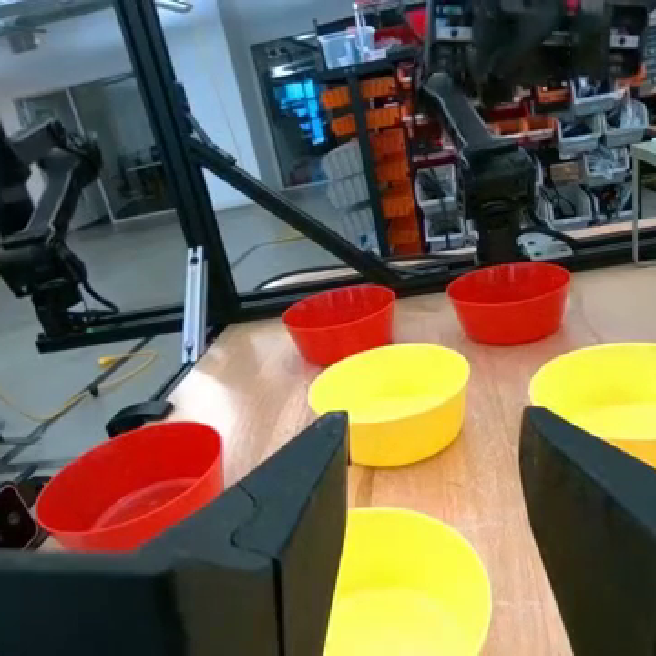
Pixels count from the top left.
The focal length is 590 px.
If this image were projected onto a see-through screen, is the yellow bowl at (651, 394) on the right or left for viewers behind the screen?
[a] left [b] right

[a]

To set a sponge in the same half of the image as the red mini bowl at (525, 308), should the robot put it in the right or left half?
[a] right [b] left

[a]

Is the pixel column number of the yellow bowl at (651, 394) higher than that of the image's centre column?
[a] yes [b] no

[a]

